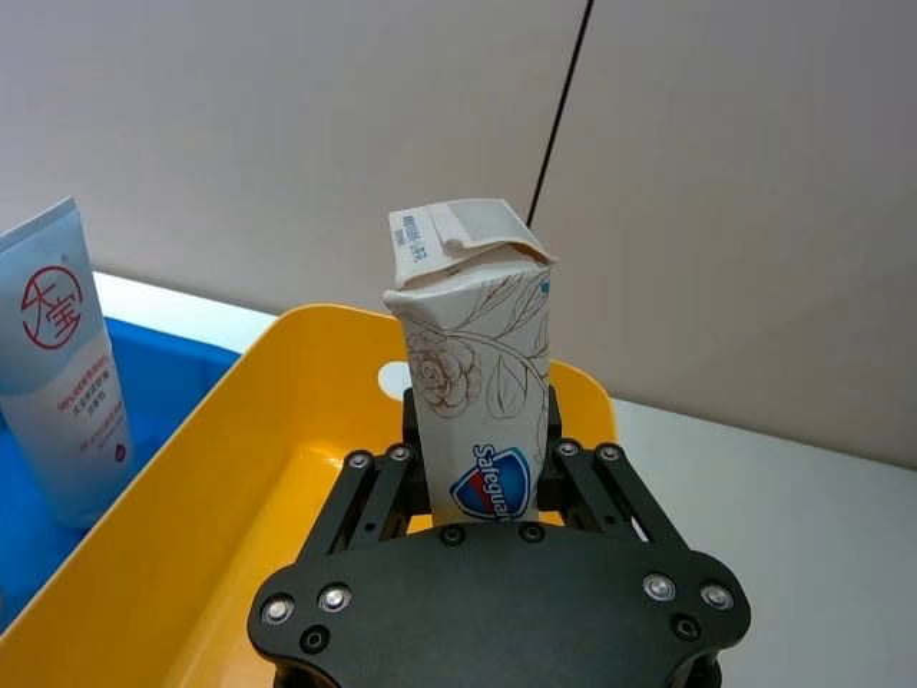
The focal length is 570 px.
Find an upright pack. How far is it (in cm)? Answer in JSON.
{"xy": [473, 360], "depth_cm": 12.7}
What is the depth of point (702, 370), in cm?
54.3
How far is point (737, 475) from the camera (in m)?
0.478
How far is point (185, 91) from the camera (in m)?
0.445
